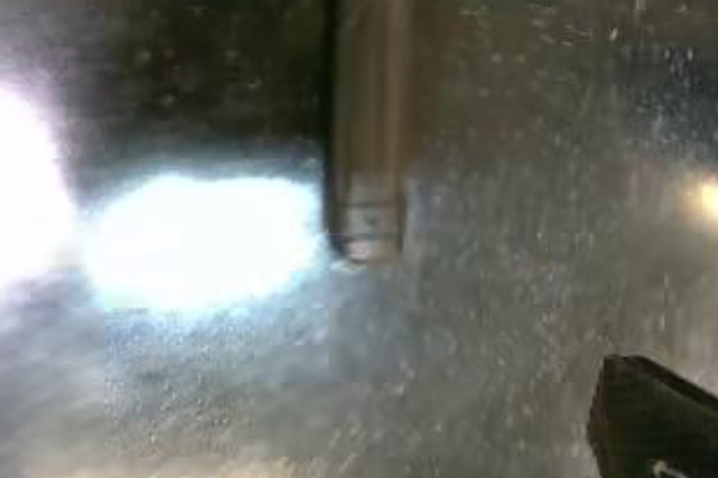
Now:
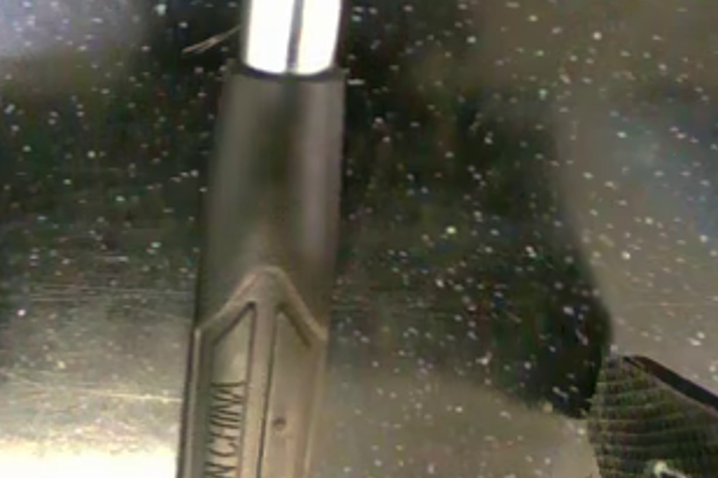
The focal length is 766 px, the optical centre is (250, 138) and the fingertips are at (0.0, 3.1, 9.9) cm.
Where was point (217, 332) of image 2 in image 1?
[352, 30]
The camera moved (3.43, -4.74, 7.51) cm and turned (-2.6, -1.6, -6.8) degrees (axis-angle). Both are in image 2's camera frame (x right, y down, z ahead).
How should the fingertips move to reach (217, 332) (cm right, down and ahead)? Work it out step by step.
In image 1: (352, 30)
Lens distortion: small
Corrected for the turn = (352, 30) rotated by (2.6, 1.6, 6.8) degrees = (389, 8)
Shift in y = 8 − 332 = -324 px
Pixels from centre = 8 − 138 = -130 px
Depth = (focal length × move down − pixels from centre × move ahead) ÷ shift = (766 × (-4.74) − (-130) × 7.51) ÷ (-324) = (-3630.84 − (-976.3)) ÷ (-324) = -2654.54 ÷ (-324) = 8.2 cm
Right of the camera = (x − centre x) × depth ÷ focal length = (217 − 250) × 8.2 ÷ 766 = -0.4 cm
Down from the camera = (y − centre y) × depth ÷ focal length = (332 − 138) × 8.2 ÷ 766 = 2.1 cm
From the fingertips = (right, down, depth) − fingertips = (-0.4, 2.1, 8.2) − (0.0, 3.1, 9.9) = (-0.4, -1.0, -1.7) cm
Between the fingers? maybe
